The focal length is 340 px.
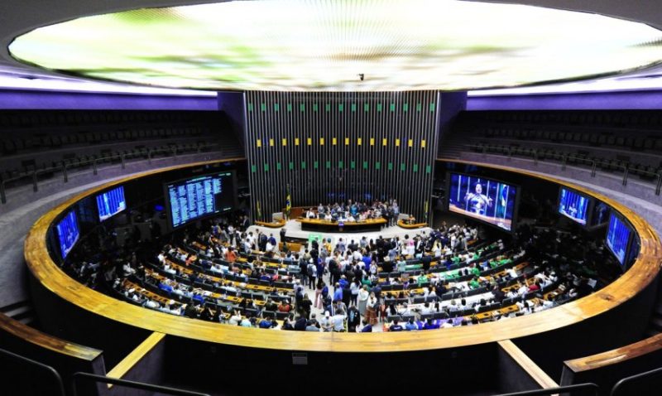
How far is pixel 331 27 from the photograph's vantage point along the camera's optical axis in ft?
14.2

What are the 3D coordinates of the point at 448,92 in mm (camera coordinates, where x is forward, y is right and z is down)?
(18875, 6456, -5776)

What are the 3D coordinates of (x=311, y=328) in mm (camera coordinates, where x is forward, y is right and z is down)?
(6777, -382, 2562)

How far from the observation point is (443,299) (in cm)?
980

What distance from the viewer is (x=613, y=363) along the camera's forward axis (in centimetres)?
269

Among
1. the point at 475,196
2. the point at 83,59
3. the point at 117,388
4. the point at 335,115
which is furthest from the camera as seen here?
the point at 335,115

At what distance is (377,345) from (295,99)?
58.8ft

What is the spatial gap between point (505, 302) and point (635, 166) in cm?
713

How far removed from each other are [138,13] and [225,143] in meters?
16.3

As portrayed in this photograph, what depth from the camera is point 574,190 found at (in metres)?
10.8

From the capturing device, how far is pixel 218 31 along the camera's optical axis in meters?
4.38

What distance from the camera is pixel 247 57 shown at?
6406mm

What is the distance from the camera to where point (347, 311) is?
9070 millimetres

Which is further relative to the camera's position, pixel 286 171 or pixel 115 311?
pixel 286 171

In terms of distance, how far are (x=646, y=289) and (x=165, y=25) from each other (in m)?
6.80

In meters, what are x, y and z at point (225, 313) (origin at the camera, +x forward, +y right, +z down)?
(8.71, -2.67, 2.92)

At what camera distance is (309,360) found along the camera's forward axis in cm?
311

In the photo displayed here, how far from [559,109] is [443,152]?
5653mm

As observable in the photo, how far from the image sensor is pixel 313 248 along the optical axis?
1423cm

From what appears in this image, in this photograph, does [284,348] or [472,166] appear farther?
[472,166]

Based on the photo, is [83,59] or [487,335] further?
[83,59]

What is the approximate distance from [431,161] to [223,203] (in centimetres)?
1125

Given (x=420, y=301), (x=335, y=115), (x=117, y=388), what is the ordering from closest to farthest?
(x=117, y=388) < (x=420, y=301) < (x=335, y=115)
